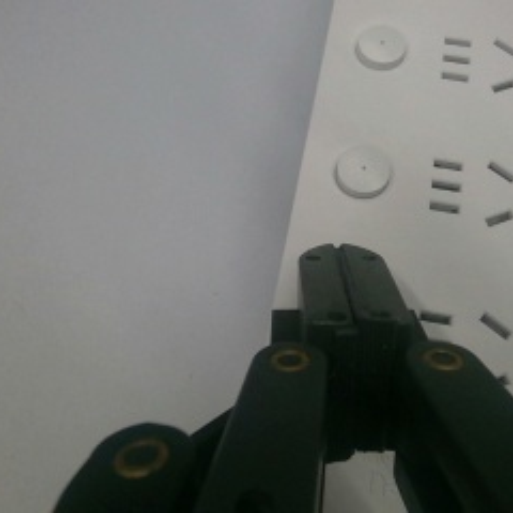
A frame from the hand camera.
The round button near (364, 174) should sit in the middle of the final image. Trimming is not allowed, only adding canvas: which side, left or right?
Right.
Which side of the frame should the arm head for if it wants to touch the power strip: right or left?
Right.
